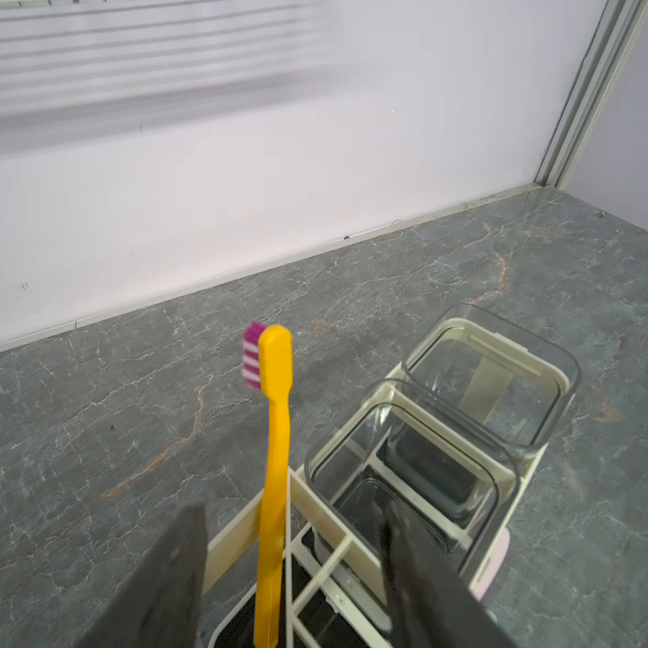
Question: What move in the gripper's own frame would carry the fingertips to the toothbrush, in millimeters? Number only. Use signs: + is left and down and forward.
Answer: [6, -27, 42]

